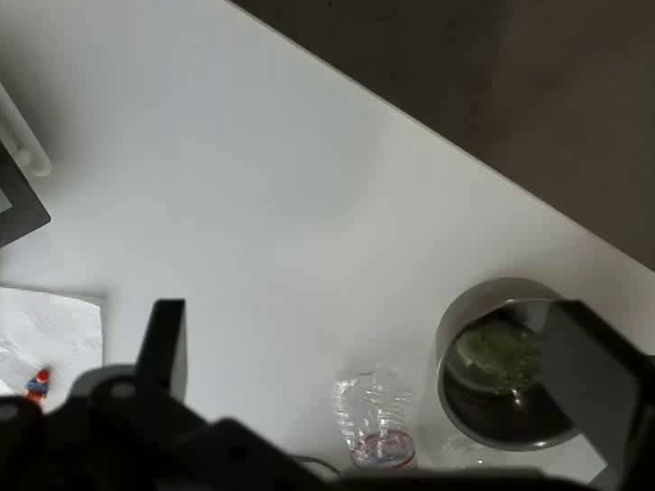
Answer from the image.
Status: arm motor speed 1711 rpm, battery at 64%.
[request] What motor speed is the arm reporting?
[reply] The arm motor speed is 1711 rpm.
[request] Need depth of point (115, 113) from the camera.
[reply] around 591 millimeters
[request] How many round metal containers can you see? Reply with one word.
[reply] One
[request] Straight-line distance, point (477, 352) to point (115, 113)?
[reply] around 394 millimeters
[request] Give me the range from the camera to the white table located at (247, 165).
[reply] around 610 millimeters
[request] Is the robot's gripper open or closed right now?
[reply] The gripper is open, with its fingers spread wide apart.
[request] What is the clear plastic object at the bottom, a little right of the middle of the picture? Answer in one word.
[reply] Bottle
